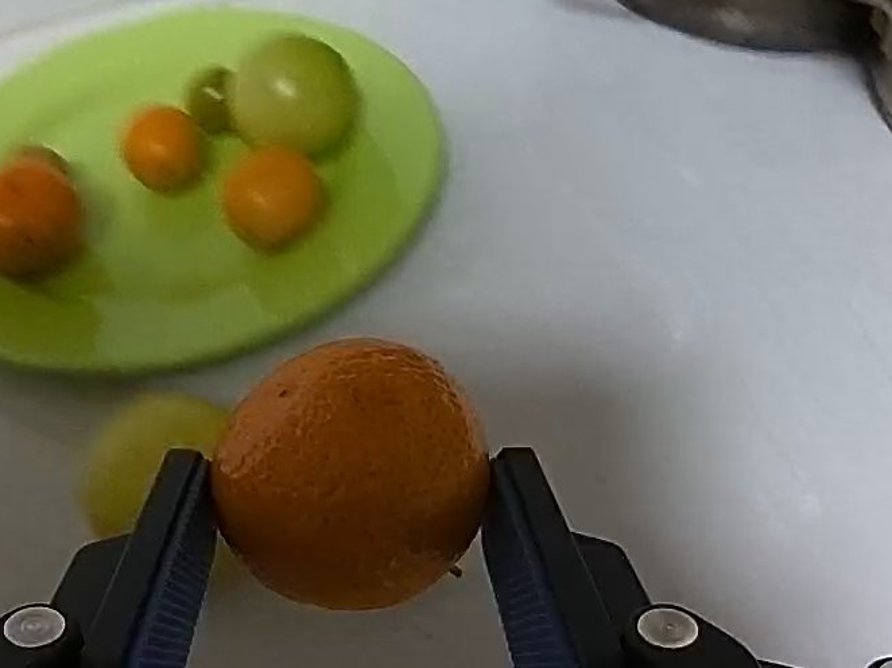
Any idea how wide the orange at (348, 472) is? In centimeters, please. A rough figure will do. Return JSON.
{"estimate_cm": 4}
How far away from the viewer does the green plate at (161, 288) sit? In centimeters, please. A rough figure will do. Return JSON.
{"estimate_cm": 29}
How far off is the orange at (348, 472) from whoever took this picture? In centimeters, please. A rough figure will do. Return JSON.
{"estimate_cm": 10}
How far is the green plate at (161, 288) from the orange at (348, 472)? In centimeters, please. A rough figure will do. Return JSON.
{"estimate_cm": 19}
